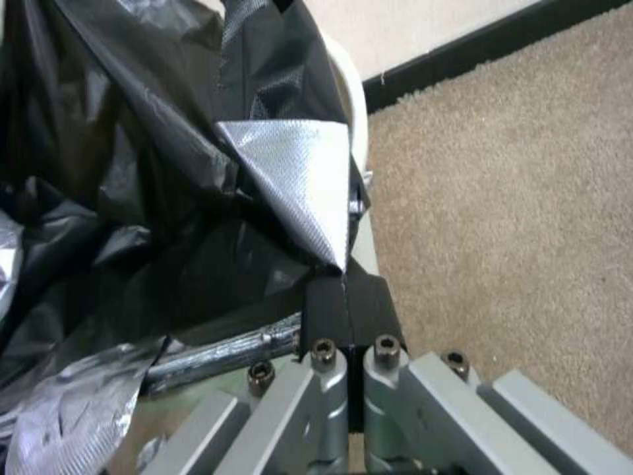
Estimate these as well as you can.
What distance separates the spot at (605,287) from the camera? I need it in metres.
roughly 0.366 m
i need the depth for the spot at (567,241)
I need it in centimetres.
roughly 39.7 cm
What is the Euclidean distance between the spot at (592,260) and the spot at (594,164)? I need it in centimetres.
roughly 11.0 cm
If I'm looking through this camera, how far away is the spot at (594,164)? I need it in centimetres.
roughly 42.2 cm
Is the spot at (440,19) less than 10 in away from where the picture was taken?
no
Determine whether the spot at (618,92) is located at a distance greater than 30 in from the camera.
no
